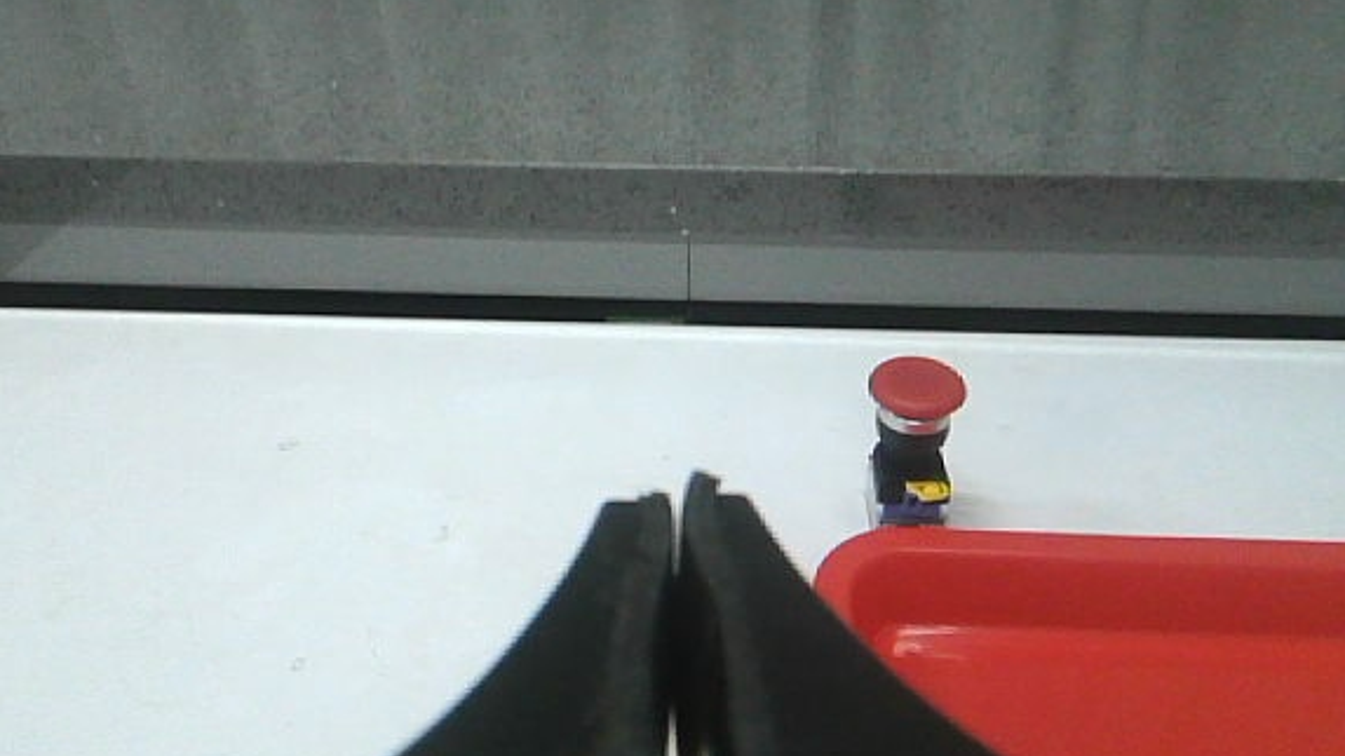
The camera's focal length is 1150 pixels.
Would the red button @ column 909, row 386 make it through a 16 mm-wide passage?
no
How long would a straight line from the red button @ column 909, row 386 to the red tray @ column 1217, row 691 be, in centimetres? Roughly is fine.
15 cm
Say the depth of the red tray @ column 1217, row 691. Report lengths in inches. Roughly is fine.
17 in
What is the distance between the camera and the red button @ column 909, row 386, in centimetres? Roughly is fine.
46 cm
